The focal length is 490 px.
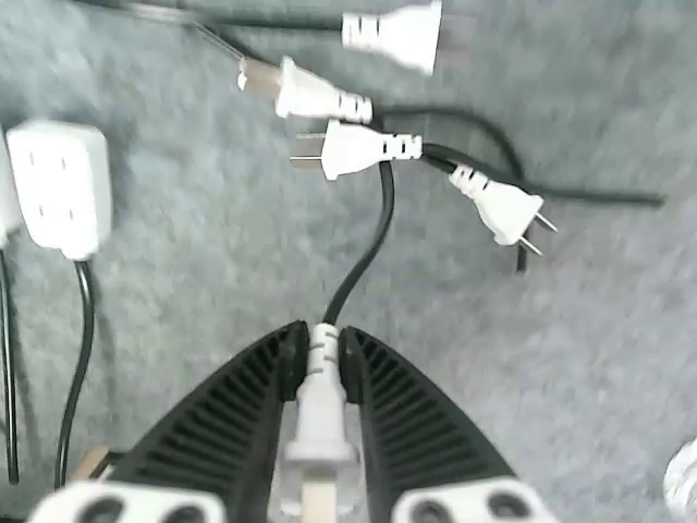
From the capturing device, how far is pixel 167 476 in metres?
0.08

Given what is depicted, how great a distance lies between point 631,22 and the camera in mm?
213

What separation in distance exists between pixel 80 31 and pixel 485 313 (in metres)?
0.22

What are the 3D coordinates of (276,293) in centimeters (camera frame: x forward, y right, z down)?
(24.2, -4.1, 1.6)

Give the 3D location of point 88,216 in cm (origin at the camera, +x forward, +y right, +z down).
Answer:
(20.9, -11.4, -1.9)

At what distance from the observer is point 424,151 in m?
0.22

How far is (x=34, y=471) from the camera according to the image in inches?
10.64

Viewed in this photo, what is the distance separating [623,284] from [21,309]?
29.8cm

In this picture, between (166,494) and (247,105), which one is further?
(247,105)

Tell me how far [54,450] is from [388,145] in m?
0.24

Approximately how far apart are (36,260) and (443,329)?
0.20 m

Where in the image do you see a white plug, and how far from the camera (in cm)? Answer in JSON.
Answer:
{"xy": [315, 408], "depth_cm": 11.1}

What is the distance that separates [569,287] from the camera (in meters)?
0.25

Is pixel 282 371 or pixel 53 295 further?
pixel 53 295

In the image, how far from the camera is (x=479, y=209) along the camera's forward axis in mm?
230

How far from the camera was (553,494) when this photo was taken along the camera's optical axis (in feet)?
0.93

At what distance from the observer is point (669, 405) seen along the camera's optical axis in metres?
0.27

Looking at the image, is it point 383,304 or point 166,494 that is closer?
point 166,494
